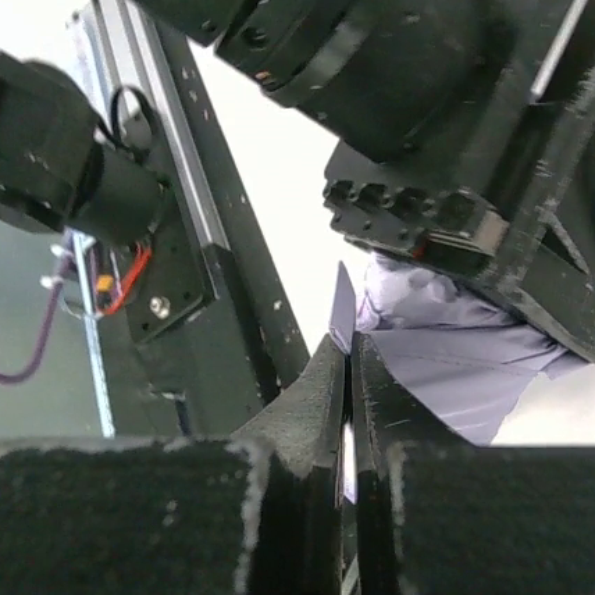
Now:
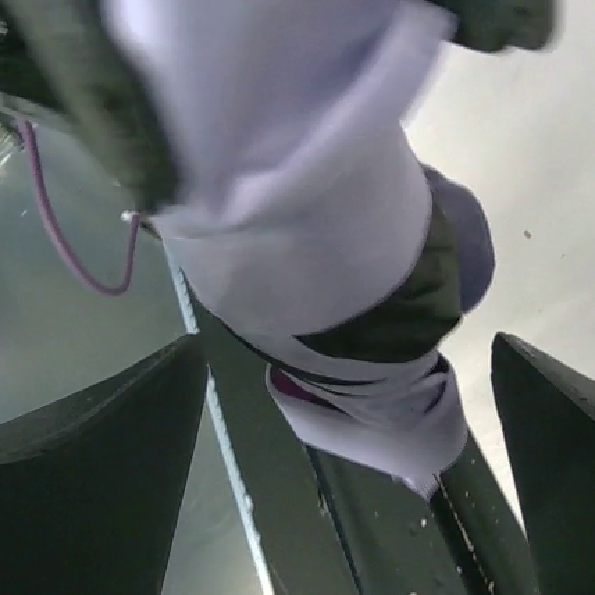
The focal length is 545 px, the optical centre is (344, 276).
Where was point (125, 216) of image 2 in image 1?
[46, 282]
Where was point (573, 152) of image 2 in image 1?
hidden
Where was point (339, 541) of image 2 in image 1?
out of view
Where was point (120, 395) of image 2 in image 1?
on the gripper
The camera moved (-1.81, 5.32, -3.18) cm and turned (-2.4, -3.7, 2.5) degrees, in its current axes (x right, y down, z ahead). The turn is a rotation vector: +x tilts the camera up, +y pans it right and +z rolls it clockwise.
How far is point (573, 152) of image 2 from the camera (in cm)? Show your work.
In image 1: hidden, so can't triangulate
Depth ≈ 30.6 cm
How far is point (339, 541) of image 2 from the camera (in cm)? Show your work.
In image 1: out of view, so can't triangulate
Depth ≈ 32.1 cm
